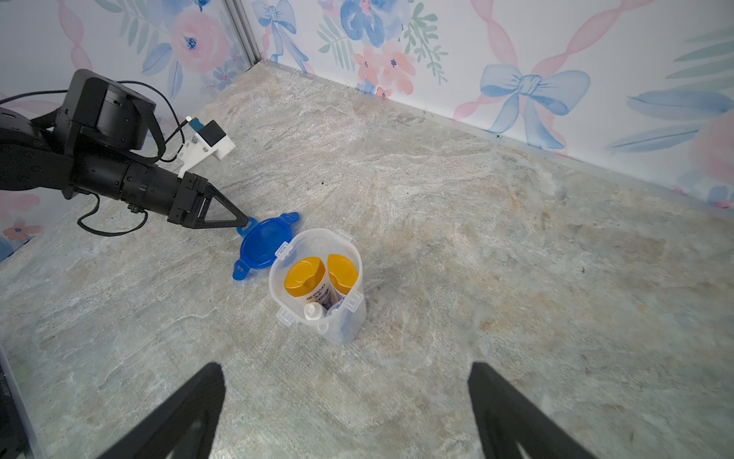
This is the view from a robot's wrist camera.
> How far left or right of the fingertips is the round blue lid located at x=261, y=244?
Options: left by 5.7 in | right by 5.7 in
left by 5.7 in
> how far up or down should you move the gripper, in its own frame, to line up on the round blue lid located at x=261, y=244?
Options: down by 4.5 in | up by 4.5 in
down by 4.5 in
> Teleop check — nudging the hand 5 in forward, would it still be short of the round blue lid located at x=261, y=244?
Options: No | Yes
Yes
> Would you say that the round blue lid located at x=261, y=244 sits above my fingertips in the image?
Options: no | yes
yes
